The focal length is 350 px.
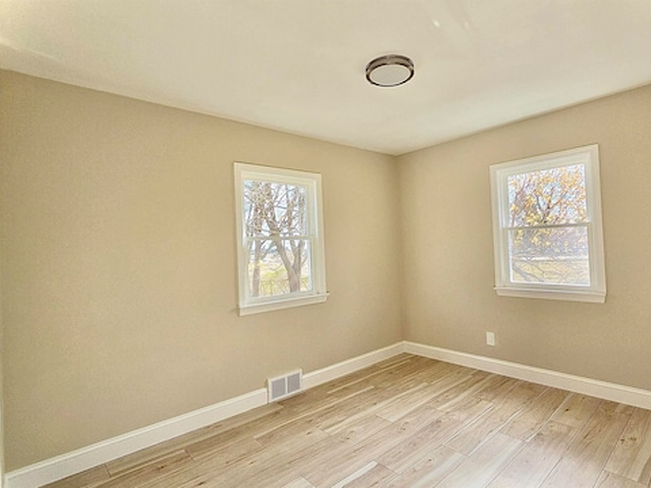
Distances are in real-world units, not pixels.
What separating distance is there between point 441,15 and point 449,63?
495 mm

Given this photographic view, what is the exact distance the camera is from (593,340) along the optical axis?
278cm

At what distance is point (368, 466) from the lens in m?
2.21

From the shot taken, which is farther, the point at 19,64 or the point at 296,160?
the point at 296,160

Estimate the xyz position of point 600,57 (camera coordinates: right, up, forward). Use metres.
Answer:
(1.78, 1.21, 2.08)

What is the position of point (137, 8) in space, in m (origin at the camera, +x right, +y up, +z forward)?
(-0.88, 1.12, 1.79)

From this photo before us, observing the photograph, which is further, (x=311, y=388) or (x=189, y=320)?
(x=311, y=388)

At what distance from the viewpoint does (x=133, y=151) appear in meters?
2.72

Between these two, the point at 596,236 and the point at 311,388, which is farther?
the point at 311,388

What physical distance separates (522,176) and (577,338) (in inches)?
61.8

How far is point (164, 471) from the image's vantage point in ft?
7.80

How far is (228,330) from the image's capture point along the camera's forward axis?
3085 millimetres

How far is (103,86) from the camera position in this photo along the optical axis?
257 cm

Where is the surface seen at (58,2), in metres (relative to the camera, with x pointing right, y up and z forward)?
(-1.21, 1.12, 1.77)

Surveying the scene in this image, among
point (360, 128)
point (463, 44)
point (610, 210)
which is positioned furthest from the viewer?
point (360, 128)

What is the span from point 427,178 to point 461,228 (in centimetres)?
77

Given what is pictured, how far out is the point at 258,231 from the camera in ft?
11.0

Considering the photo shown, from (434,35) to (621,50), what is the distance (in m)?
1.23

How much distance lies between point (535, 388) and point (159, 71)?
12.9 feet

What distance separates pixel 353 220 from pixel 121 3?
8.99 ft

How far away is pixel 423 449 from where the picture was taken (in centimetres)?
234

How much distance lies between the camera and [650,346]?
2472 millimetres

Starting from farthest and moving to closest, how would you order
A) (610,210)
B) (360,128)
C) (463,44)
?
(360,128), (610,210), (463,44)
